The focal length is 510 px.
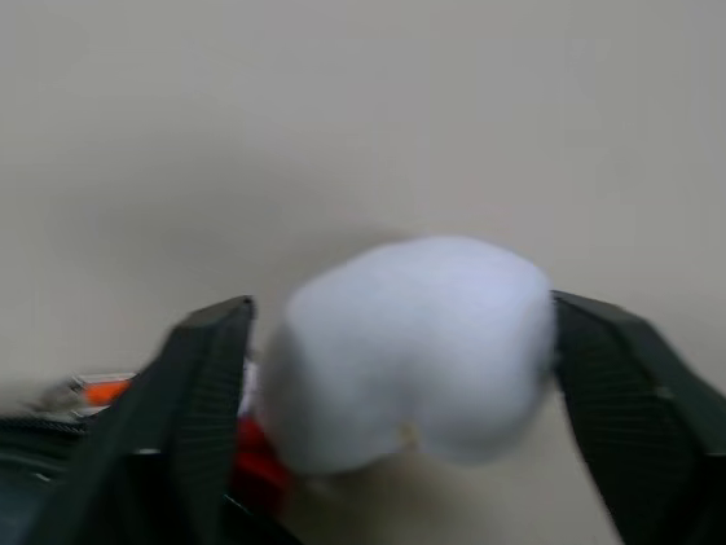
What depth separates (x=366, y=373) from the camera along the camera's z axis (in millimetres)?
88

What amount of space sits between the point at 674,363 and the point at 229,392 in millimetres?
66

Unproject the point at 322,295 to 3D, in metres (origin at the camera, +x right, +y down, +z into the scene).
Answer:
(-0.008, 0.004, 0.096)

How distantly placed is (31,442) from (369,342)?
3.03 inches

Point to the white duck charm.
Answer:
(405, 343)

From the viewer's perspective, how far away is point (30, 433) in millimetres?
106

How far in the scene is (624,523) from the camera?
0.075 metres

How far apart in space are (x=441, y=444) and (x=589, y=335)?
1.27 inches

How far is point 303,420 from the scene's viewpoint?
0.093 meters

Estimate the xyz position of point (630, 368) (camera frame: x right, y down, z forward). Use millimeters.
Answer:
(38, 14, 73)

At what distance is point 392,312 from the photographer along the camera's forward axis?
8.9 centimetres

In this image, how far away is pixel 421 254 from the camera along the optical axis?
0.316 feet

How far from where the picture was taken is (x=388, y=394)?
0.089m

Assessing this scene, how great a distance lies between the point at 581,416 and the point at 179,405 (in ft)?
0.207

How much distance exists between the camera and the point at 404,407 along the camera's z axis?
0.296ft
